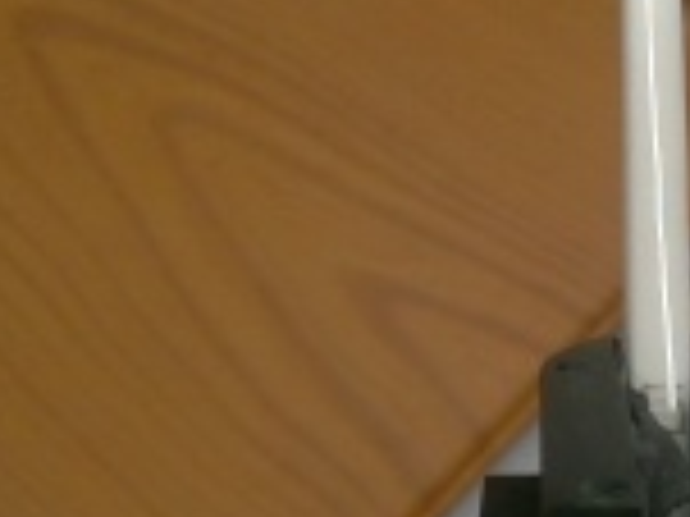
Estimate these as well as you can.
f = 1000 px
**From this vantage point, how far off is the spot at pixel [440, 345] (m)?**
0.235

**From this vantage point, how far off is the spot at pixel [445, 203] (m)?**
0.255

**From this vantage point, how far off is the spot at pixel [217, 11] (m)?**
0.307

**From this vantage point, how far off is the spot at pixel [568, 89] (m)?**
0.263

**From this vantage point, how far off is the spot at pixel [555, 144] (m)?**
0.255

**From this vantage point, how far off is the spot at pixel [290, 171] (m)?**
0.272

